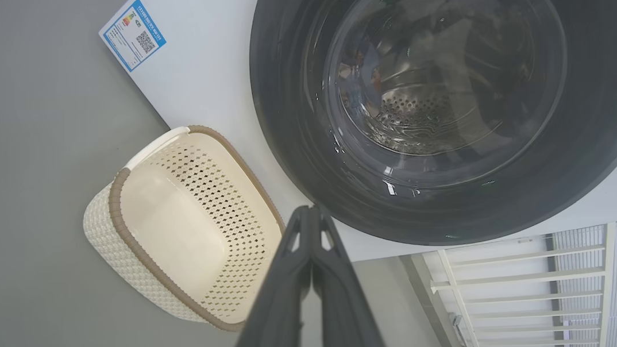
How far into the scene is the blue label at column 134, row 35, counting from the camera, in centimeters? -> 42.6
Q: distance between the surface at column 179, row 138 and the blue label at column 134, row 35, in centimeters? -> 17.9
Judge whether the surface at column 100, row 122 lies more than 20 centimeters away from the camera. Reply YES or NO. -> YES
